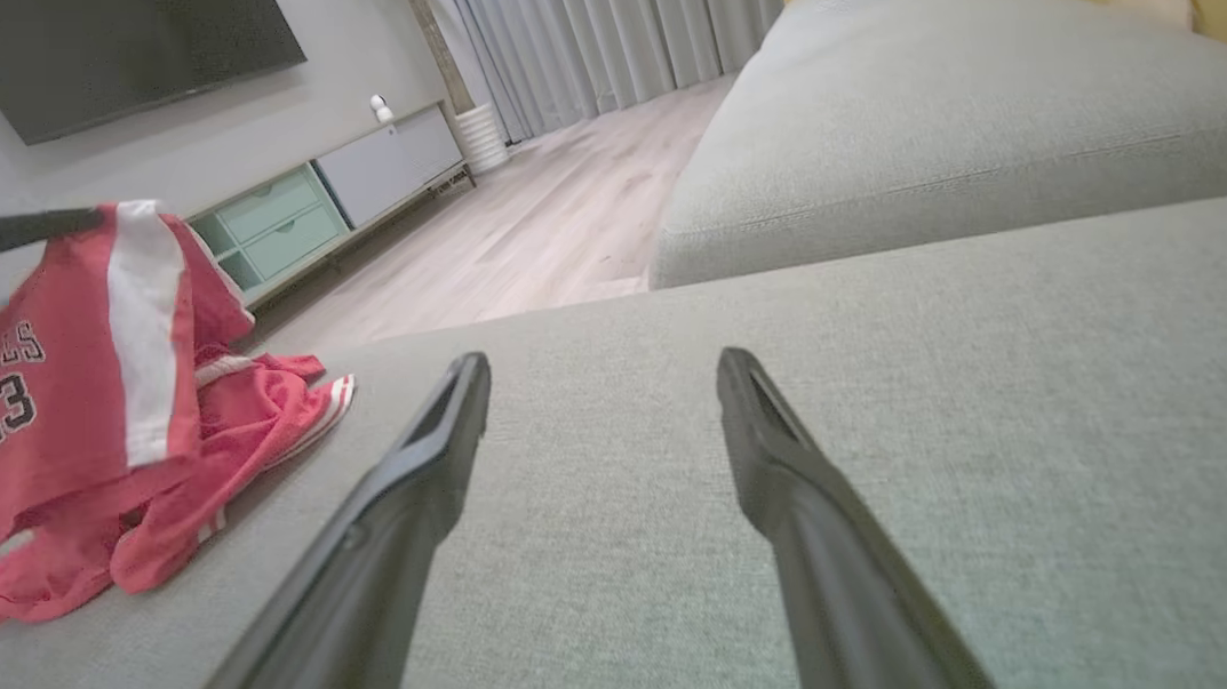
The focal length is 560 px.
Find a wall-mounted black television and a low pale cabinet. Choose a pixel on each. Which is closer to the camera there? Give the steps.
Wall-mounted black television: pixel (80, 2), depth ≈ 183.7 cm
Low pale cabinet: pixel (344, 197), depth ≈ 239.4 cm
Compare the depths: 183.7 < 239.4
Closer to the camera: wall-mounted black television
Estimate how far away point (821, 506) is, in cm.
7.2
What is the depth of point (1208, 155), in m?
0.387
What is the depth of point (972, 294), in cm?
24.9
